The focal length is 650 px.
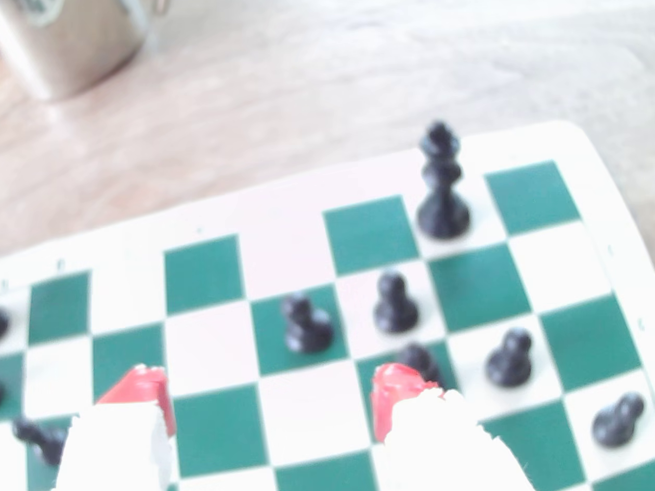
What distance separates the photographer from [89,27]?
13.55 inches

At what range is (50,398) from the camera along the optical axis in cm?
25.2

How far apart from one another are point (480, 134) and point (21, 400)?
0.249 m

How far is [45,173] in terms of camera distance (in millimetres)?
334

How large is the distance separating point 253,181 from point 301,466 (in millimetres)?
140

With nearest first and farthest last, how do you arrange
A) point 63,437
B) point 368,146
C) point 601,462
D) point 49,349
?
1. point 601,462
2. point 63,437
3. point 49,349
4. point 368,146

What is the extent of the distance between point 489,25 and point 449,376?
21.4 centimetres

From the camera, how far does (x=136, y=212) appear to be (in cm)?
30.5

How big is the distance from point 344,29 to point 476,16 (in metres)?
0.079

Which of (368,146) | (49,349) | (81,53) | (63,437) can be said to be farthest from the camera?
(81,53)

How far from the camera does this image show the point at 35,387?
10.09 inches

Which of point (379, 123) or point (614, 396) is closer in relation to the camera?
point (614, 396)

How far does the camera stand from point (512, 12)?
347 millimetres

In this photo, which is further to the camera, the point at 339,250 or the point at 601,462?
the point at 339,250

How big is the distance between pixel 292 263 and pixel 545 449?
13.1 centimetres

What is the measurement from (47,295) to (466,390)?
19.7 centimetres

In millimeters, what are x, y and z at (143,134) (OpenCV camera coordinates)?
(-100, -61, 336)

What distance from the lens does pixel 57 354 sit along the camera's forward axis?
0.869 ft

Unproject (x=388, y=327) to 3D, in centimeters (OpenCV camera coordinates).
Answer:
(2.3, 3.1, 24.1)

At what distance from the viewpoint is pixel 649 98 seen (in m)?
0.296

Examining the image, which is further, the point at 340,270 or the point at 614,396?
the point at 340,270

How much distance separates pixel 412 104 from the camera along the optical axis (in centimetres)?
31.5

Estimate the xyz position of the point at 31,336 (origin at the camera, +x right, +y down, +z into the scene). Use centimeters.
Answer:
(-14.0, 4.3, 27.3)
